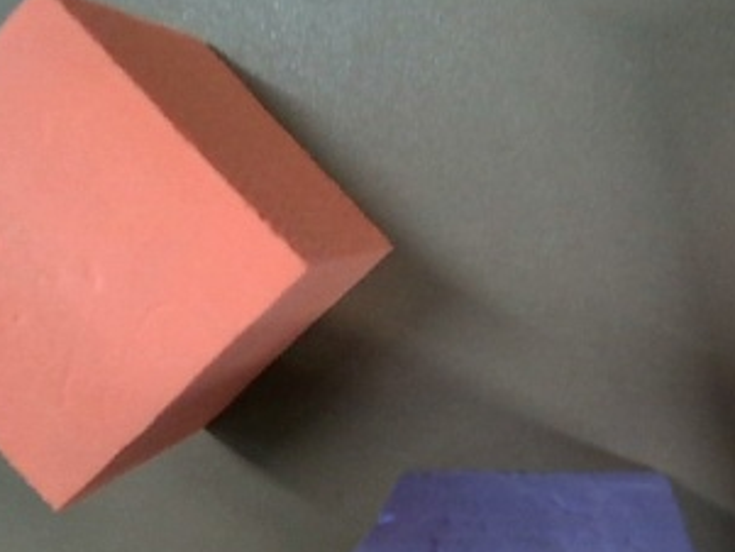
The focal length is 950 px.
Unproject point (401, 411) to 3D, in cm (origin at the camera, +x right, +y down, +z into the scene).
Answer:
(0.8, 3.0, 20.9)

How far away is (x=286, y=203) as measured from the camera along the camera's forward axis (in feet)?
0.543

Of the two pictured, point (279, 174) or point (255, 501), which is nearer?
point (279, 174)

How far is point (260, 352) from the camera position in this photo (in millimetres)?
186

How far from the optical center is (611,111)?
0.634ft

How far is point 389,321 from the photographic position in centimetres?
20.8

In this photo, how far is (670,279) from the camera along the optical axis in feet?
0.635

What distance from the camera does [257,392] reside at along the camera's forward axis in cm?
21.7

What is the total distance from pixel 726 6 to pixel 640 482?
9.8 centimetres

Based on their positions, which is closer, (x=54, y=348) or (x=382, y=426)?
(x=54, y=348)

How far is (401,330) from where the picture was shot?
208 millimetres

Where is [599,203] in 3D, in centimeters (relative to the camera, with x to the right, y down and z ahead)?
(4.8, -1.5, 19.5)

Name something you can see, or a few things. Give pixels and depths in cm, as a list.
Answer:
- orange cube (89, 247): 15.7 cm

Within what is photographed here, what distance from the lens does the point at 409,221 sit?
0.673ft

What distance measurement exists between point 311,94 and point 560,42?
0.174 feet

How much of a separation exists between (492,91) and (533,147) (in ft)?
0.047

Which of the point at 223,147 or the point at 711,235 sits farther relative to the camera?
the point at 711,235

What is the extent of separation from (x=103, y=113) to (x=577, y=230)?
9.5cm
